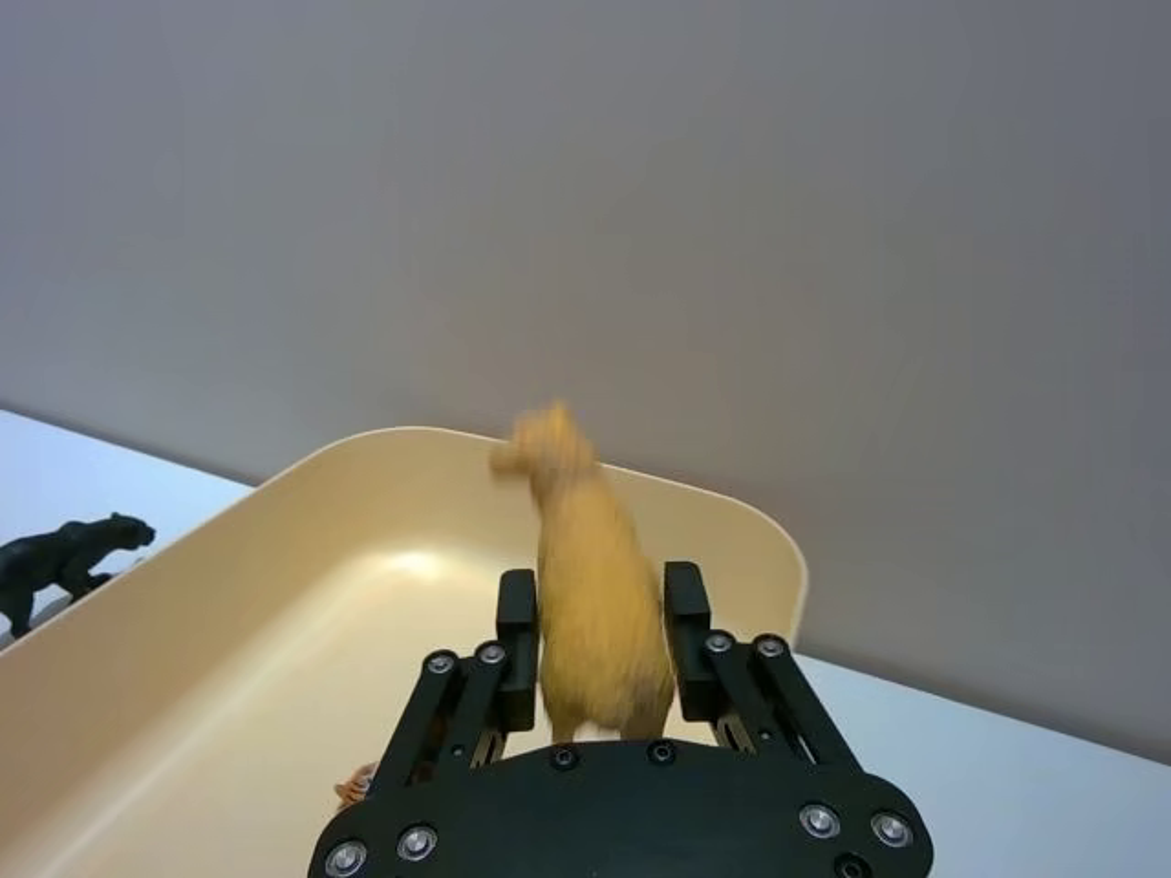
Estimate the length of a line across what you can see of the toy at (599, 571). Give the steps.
True size ≈ 2.6 cm
Edge pixels: (538, 585), (647, 561)
Apparent size = √((647 - 538)² + (585 - 561)²) = 112 px
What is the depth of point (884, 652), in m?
0.34
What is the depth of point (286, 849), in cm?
27.7
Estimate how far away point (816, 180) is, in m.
0.25
